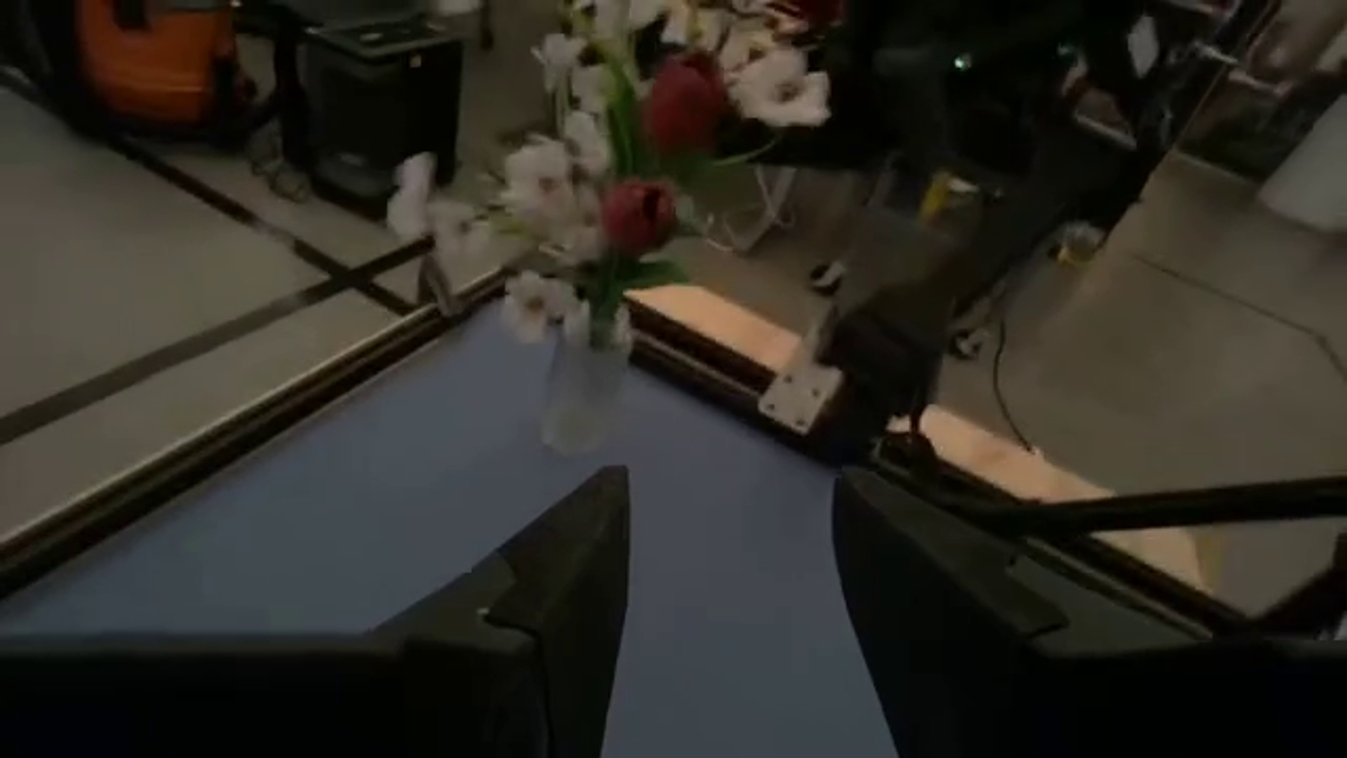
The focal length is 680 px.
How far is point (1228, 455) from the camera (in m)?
2.511
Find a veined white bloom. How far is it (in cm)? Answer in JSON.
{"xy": [788, 108], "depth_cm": 34.1}
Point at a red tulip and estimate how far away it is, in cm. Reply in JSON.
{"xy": [638, 201], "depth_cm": 35.2}
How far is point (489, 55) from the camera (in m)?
3.836
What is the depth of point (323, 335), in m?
1.805
